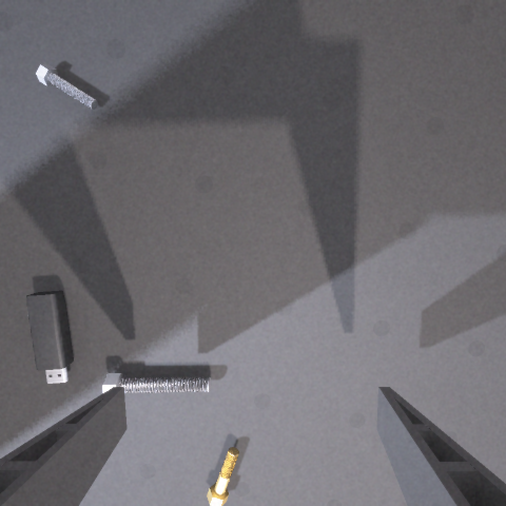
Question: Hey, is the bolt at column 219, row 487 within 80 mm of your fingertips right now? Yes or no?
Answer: Yes

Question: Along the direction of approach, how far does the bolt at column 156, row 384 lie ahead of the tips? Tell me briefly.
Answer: 19 mm or so.

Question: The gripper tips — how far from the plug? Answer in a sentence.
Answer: That's about 85 mm.

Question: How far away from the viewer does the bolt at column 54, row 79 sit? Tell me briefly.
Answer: Somewhere near 119 mm.

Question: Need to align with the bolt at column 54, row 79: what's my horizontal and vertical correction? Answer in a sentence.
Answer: Move the gripper 75 mm to the left and 117 mm up.

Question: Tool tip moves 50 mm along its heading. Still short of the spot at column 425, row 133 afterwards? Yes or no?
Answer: No

